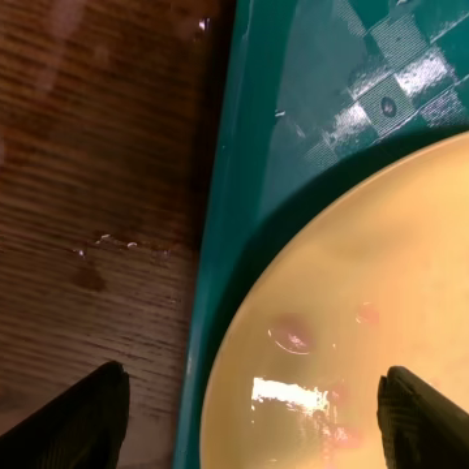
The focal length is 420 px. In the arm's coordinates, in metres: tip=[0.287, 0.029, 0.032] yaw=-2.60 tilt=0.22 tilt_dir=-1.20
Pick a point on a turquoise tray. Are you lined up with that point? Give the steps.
Turquoise tray: pixel (280, 117)
Going straight down, the gripper lands at: (249, 326)
Error right in the image ≈ 0.009 m
Error up in the image ≈ 0.059 m
Image right, in the arm's axes = (cos(yaw), sin(yaw)) = (cos(-2.60), sin(-2.60)) = (-0.857, -0.516)
Image up, in the arm's axes = (-sin(yaw), cos(yaw)) = (0.516, -0.857)
Move = error right × image right + error up × image up = 0.009 × (-0.857, -0.516) + 0.059 × (0.516, -0.857) = (0.023, -0.055) m
Goal = tip + move = (0.287, 0.029) + (0.023, -0.055) = (0.310, -0.026) m
Length of the move = √(0.023² + (-0.055)²) = 0.060 m
Lined up (within 0.02 m)? 0.060 ≥ 0.02, so no
